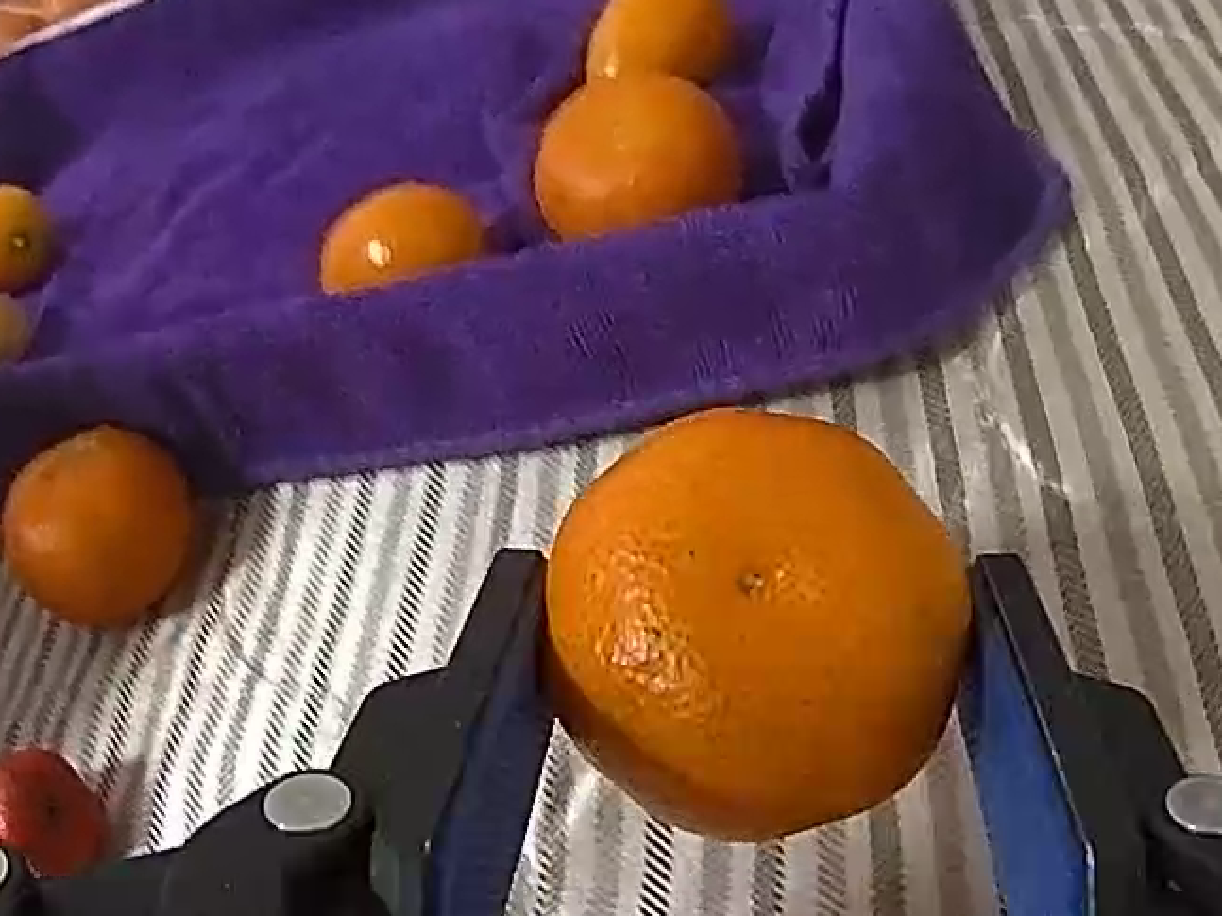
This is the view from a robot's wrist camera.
Depth of the large dimpled orange mandarin seen at (760, 624) from the viewer? A rough figure will do. -> 100 mm
Width of the large dimpled orange mandarin seen at (760, 624) please. A rough figure will do. -> 40 mm
What's the camera's distance to the small red fruit seen at (38, 809)? A rough figure will do. -> 157 mm
